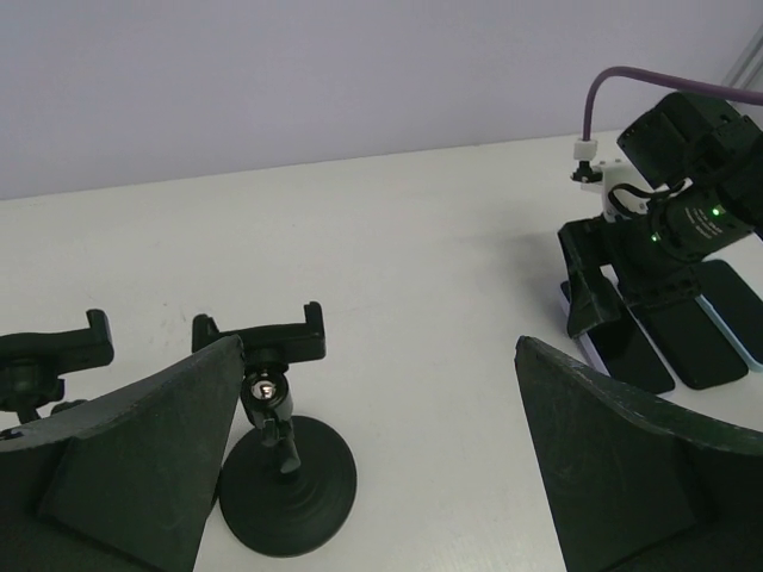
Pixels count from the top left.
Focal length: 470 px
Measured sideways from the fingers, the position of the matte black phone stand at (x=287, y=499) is 3.0 inches left.
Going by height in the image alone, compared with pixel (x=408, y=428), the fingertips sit higher.
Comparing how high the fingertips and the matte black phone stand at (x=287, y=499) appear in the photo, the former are higher.
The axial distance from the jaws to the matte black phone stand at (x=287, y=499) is 1.0 inches.
